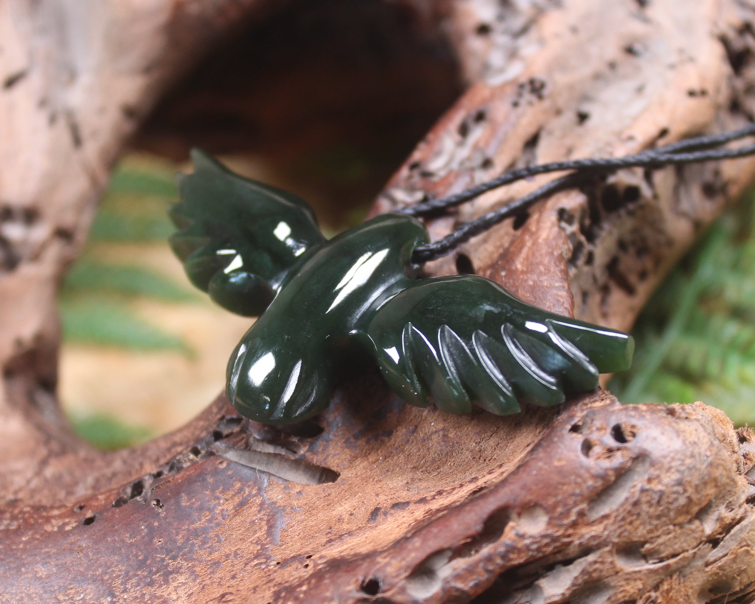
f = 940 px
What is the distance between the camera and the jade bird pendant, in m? about 0.106 meters
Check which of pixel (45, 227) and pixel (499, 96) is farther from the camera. pixel (45, 227)
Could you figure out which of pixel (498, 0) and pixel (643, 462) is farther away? pixel (498, 0)
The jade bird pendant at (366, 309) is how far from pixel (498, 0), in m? about 0.069 meters
